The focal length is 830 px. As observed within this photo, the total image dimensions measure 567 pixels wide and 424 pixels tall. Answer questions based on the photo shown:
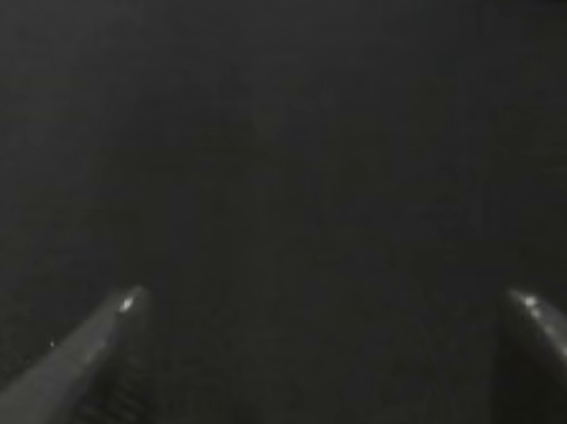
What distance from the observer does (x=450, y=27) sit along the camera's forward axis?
1.405ft

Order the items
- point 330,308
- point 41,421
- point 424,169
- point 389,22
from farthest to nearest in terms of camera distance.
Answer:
1. point 389,22
2. point 424,169
3. point 330,308
4. point 41,421

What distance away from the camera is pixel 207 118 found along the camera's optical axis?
0.390 metres

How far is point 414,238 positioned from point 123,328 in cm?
24.6

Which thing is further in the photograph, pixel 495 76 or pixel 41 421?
pixel 495 76

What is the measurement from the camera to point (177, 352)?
1.050 ft

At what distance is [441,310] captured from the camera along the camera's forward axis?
0.329m

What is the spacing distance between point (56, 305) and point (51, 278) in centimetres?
1.3

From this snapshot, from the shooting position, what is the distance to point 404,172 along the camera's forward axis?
37.0 cm

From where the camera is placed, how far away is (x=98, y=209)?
35.9 centimetres

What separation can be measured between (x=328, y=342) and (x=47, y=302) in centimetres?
11.1

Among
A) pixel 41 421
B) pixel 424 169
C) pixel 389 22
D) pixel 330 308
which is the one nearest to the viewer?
pixel 41 421

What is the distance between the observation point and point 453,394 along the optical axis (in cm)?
30.9

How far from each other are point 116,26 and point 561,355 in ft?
1.198

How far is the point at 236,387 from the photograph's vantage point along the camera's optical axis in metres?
0.311

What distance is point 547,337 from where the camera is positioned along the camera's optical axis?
0.110 m

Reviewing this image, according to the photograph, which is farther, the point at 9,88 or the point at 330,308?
the point at 9,88

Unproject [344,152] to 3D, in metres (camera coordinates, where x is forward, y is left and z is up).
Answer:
(0.377, -0.028, 0.027)

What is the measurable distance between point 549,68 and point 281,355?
205 millimetres

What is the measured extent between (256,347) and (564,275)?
128mm

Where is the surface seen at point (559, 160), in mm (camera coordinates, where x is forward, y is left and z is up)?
(374, -125, 23)

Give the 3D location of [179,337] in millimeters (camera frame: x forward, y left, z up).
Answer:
(324, 40, -47)

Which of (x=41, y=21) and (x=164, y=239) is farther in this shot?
(x=41, y=21)
